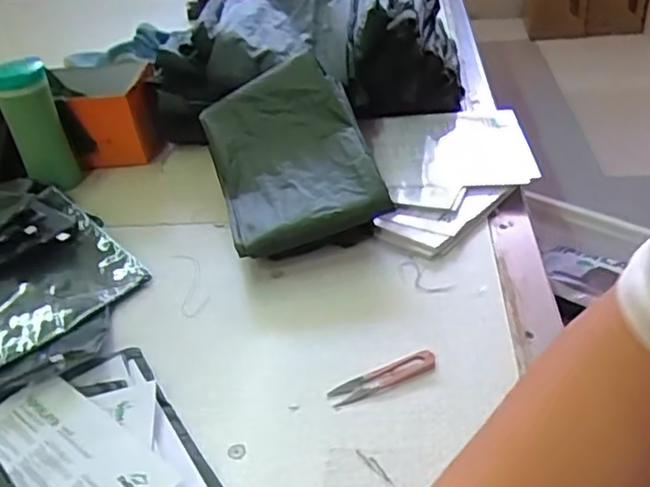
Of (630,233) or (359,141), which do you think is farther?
(630,233)

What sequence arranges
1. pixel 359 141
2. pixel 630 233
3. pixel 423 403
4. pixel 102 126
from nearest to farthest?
pixel 423 403
pixel 359 141
pixel 102 126
pixel 630 233

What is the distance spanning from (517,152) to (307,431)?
0.964 meters

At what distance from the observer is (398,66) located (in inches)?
40.22

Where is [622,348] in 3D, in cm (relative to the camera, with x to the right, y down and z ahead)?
(14.0, 4.9, 30.5)

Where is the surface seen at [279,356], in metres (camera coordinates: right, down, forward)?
(-0.045, 0.110, 0.628)

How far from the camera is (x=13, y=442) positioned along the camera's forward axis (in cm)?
54.3

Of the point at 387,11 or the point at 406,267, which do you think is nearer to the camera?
the point at 406,267

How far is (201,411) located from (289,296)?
17.7cm

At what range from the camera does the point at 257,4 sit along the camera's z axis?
1.013 m

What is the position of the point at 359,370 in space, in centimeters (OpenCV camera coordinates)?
(3.2, 11.7, 59.9)

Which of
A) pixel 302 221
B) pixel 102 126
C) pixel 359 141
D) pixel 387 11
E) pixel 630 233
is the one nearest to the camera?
pixel 302 221

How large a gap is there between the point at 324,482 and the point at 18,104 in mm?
624

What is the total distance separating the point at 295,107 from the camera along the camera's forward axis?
849mm

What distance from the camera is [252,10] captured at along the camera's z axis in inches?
39.42

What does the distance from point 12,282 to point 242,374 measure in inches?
11.94

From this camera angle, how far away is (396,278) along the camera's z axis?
712mm

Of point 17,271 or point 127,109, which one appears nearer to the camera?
point 17,271

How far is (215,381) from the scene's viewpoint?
0.611 meters

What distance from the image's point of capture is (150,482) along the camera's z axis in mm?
492

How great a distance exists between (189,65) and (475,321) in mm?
554

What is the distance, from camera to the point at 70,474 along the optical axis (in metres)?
0.510

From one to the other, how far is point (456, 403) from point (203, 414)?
8.75 inches
